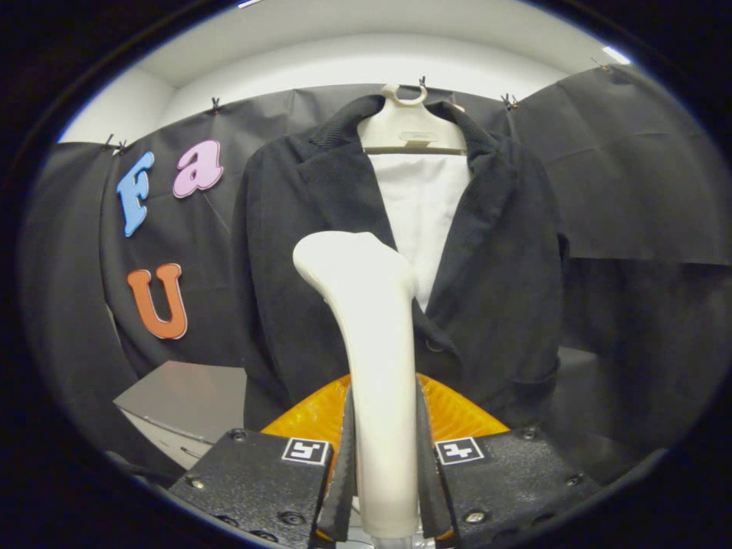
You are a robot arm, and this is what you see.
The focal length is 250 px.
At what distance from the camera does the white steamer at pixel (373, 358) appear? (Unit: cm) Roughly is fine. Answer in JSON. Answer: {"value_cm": 11}
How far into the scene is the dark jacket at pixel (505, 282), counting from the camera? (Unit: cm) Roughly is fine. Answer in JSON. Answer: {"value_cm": 23}
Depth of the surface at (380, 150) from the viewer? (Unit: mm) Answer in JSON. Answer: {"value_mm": 250}
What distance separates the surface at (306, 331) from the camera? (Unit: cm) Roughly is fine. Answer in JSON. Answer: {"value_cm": 22}
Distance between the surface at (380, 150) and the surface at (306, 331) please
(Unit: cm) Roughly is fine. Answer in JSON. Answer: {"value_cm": 24}
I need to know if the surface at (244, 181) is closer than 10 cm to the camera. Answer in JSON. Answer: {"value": false}
